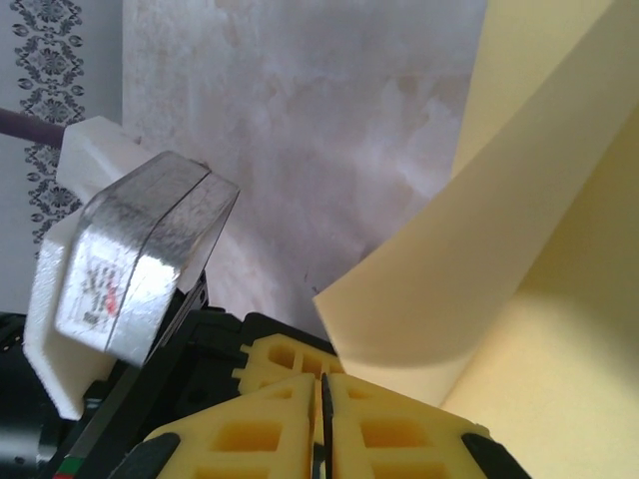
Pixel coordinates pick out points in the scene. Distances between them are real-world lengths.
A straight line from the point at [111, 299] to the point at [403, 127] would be 11 centimeters long.
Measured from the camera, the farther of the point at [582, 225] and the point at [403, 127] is the point at [403, 127].
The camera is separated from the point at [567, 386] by 11 centimeters.
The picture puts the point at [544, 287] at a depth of 11 centimeters.
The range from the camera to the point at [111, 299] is 9 centimeters.
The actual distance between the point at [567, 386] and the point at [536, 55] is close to 9 centimeters.
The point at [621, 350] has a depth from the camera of 10 centimeters.
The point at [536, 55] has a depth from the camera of 11 centimeters.
